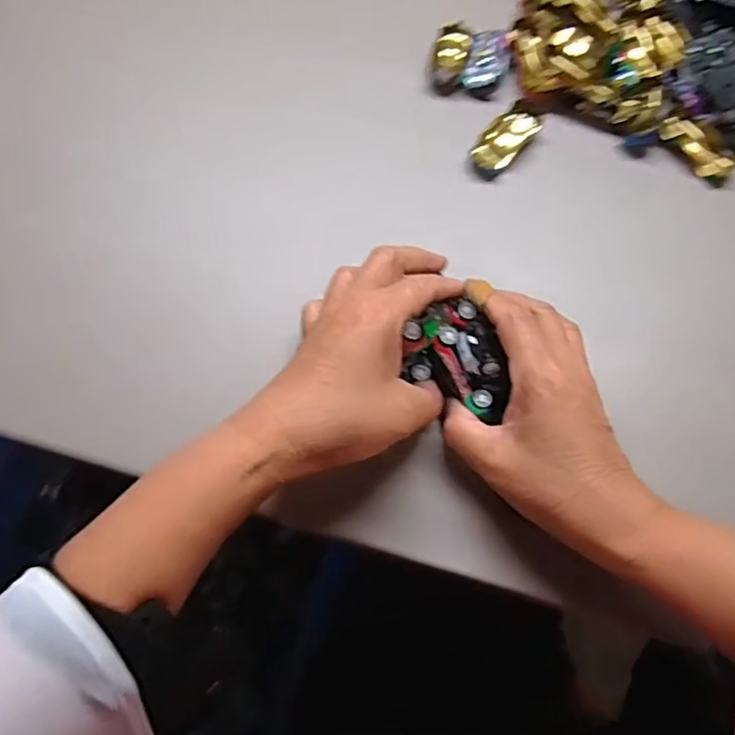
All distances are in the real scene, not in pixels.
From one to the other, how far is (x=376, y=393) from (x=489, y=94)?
29.4 centimetres

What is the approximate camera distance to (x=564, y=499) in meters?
0.275

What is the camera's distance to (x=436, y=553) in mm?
329

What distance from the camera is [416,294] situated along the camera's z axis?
1.030ft

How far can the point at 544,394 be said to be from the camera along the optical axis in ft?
0.935

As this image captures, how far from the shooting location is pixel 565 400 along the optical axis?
0.283 m

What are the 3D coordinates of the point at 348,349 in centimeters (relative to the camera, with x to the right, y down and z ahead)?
(-0.8, -0.9, 29.0)

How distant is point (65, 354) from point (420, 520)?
0.525 meters

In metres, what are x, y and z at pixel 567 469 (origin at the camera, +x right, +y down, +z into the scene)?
(0.094, 0.048, 0.276)

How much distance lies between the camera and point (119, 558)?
25.1cm

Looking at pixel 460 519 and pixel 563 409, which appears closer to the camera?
pixel 563 409

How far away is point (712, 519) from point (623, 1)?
502mm

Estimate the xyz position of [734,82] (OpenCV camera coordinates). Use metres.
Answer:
(0.279, -0.216, 0.421)

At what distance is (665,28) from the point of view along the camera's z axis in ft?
1.541

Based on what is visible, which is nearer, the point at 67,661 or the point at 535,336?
the point at 67,661

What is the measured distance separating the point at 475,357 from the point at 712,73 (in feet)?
1.037

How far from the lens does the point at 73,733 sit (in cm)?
24.4

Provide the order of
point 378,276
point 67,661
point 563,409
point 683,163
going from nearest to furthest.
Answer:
point 67,661
point 563,409
point 378,276
point 683,163

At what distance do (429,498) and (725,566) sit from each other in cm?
15.1

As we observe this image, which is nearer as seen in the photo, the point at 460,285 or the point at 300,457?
the point at 300,457

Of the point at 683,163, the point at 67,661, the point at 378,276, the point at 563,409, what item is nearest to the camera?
the point at 67,661

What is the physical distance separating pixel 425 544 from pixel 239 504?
113 mm

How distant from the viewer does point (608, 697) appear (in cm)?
52.3
